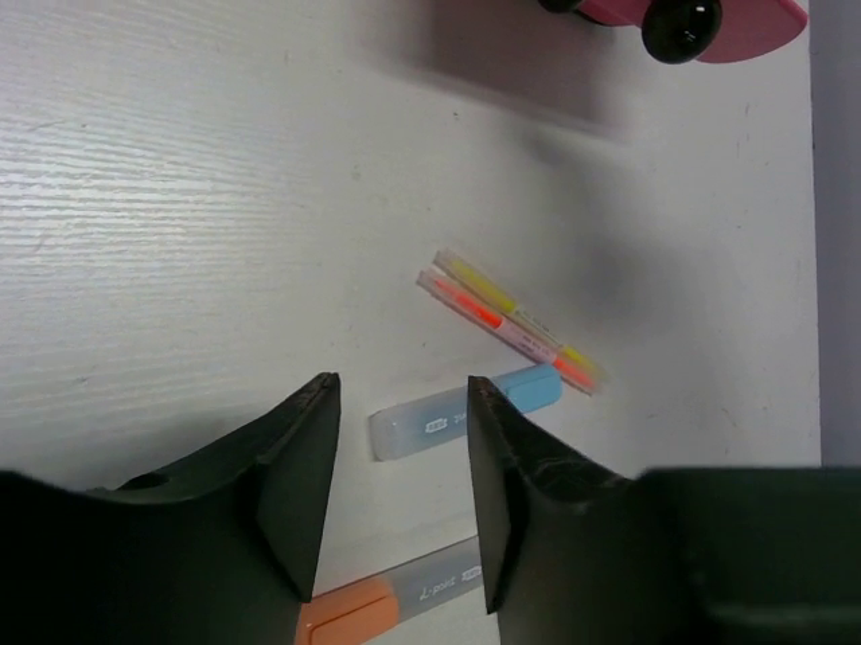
### Say whether the arm needs to shift left or right to align with the black knob near (680, 27).
right

### Project the fingertip-to-black knob near (680, 27) vector onto the approach axis: how long is it, in centimeters? Number only.
14.9

